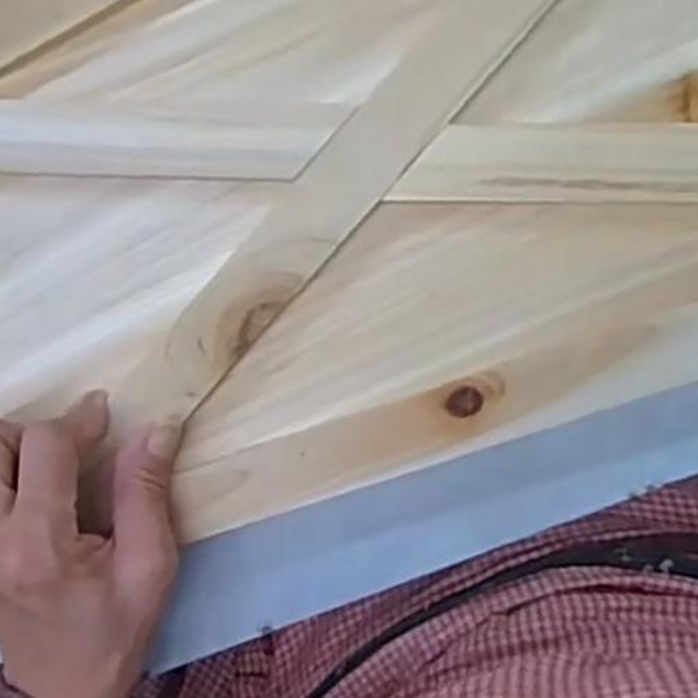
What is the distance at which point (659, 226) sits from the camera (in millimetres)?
350

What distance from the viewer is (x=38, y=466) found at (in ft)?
1.009

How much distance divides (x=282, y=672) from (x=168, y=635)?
0.066m

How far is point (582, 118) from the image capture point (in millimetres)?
349

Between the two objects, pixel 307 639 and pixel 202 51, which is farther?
pixel 307 639

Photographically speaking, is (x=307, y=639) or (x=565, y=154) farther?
(x=307, y=639)

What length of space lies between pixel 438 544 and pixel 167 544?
109 mm

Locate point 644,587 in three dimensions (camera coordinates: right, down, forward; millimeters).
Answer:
(109, 91, 360)

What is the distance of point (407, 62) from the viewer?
1.133 feet

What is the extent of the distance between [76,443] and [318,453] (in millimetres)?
91

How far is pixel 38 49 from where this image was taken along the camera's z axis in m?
0.346

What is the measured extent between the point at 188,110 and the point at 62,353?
106 mm

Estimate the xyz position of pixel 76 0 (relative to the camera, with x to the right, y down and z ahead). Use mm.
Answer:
(-104, -131, 347)

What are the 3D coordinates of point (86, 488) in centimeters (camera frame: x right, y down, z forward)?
(-10.1, 5.4, 34.2)

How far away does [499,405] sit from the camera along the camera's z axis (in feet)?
1.141

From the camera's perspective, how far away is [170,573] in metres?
0.322

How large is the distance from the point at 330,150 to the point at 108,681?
0.683 feet

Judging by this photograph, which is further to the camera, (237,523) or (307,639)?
(307,639)

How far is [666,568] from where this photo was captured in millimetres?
367

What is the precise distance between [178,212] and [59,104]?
62mm

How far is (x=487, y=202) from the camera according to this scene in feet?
1.149
